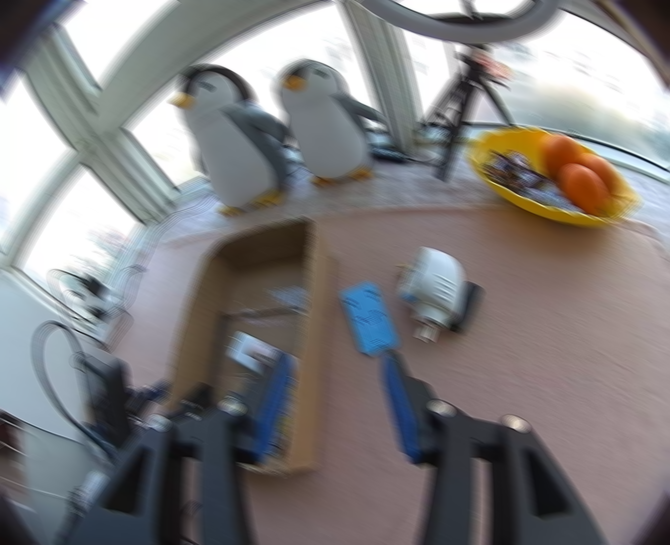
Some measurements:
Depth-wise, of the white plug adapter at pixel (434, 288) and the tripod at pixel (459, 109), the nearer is the white plug adapter.
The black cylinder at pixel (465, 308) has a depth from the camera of 23 centimeters.
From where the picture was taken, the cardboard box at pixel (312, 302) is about 24 centimeters away.
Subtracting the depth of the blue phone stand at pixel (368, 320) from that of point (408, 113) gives 9 centimeters.
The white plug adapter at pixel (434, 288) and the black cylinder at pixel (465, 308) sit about 5 centimeters from each other.
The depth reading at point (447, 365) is 22 centimeters.
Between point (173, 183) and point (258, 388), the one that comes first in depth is point (258, 388).
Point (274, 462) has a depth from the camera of 20 centimeters.
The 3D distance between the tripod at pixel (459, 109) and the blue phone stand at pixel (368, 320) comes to 31 centimeters.
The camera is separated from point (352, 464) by 20 centimeters.
